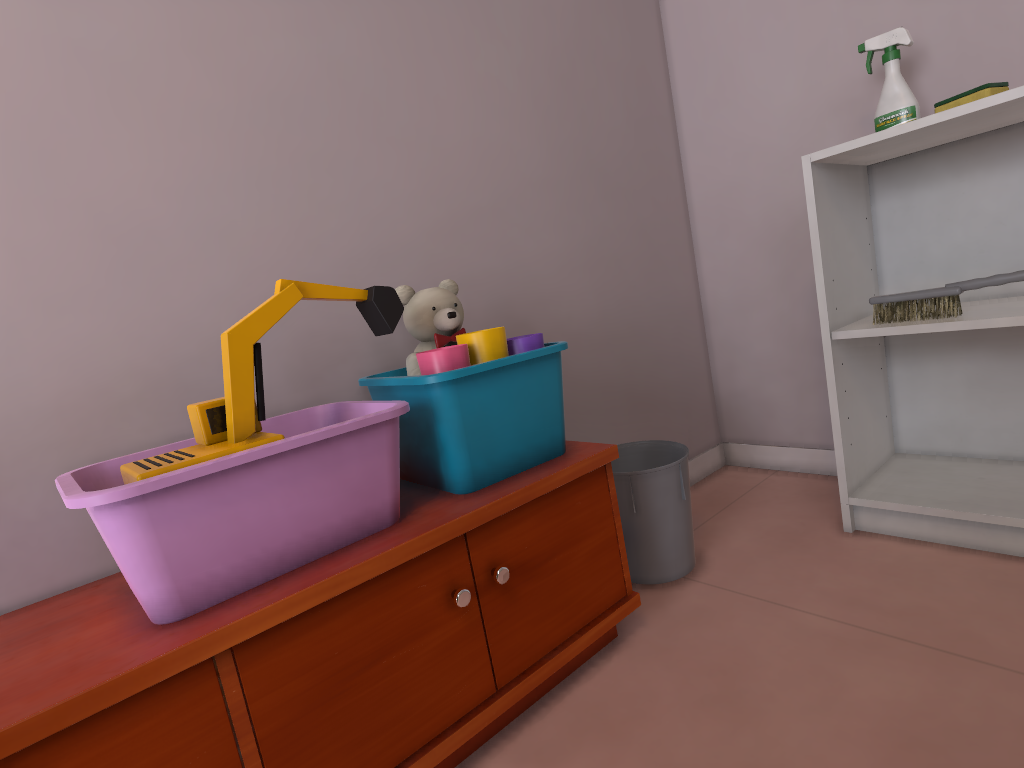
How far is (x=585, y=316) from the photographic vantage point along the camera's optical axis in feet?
4.890

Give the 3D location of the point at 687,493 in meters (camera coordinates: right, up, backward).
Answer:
(0.391, -0.244, -1.241)

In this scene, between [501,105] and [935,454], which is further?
[935,454]

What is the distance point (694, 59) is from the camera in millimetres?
1688

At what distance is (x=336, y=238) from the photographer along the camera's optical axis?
1.054m

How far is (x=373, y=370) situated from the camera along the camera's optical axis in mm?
1097

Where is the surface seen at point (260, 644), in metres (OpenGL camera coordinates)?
(-0.285, -0.295, -0.631)

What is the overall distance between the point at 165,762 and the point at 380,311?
1.964 ft

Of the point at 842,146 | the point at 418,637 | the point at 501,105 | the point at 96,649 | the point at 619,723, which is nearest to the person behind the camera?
the point at 96,649

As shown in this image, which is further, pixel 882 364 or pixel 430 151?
pixel 882 364

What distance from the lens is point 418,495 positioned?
92.7cm

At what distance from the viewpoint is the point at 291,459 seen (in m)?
0.686

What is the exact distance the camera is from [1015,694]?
2.553ft

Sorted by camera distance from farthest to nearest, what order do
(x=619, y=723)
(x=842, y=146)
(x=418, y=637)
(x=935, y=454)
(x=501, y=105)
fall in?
(x=935, y=454), (x=501, y=105), (x=842, y=146), (x=619, y=723), (x=418, y=637)

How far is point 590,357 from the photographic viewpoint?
59.05 inches

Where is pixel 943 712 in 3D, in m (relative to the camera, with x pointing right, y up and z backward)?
(0.597, -0.454, -0.771)

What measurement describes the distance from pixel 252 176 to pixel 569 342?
0.811 m

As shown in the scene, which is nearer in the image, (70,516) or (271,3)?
(70,516)

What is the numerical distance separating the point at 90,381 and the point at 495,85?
103.0 centimetres

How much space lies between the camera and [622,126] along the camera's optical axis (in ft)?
5.265

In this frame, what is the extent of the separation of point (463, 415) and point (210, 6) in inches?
31.45

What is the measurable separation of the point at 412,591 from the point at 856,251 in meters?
1.285

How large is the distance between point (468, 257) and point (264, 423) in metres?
0.572
